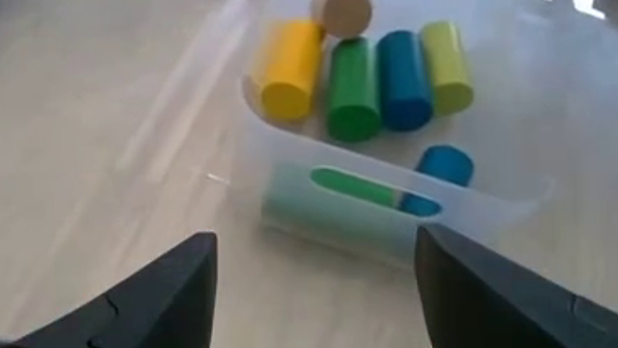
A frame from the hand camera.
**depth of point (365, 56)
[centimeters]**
I'd say 32.7 cm.

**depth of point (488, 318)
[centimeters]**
I'd say 8.1 cm.

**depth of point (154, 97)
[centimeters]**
I'd say 31.2 cm.

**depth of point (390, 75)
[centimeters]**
I'd say 32.9 cm.

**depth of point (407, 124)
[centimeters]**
I'd say 32.9 cm.

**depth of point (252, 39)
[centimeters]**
I'd say 36.2 cm.

